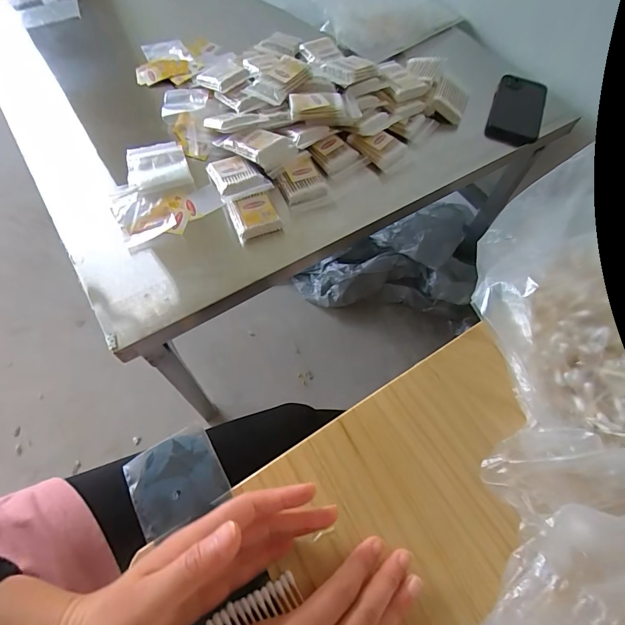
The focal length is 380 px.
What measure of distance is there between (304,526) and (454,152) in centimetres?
54.1

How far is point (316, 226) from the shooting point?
19.48 inches

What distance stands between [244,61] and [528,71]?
0.498 meters

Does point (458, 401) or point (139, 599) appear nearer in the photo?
point (139, 599)

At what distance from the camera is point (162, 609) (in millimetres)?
194

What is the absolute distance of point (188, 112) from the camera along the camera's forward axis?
554 millimetres

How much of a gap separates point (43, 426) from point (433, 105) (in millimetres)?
966

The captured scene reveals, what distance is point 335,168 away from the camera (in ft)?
1.747

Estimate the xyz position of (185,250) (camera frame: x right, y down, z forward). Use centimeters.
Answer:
(-15.8, -7.7, 47.7)

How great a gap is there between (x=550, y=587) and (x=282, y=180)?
1.546 ft

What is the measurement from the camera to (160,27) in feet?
2.678

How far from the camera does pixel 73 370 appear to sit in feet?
2.821

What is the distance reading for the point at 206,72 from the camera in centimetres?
59.1

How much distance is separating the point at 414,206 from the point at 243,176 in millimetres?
238

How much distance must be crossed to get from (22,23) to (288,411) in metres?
0.803

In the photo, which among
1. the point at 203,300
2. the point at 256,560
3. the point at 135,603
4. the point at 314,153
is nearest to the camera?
the point at 135,603

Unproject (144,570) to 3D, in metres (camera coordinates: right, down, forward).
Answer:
(-0.092, 0.141, 0.209)

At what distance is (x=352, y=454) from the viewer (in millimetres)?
311

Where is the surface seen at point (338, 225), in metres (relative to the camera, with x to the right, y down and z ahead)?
(0.033, -0.112, 0.496)

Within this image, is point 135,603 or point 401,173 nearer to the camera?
point 135,603

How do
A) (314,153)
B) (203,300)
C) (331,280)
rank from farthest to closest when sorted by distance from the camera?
(331,280), (314,153), (203,300)

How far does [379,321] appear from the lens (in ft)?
3.147

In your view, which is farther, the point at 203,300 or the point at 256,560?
the point at 203,300
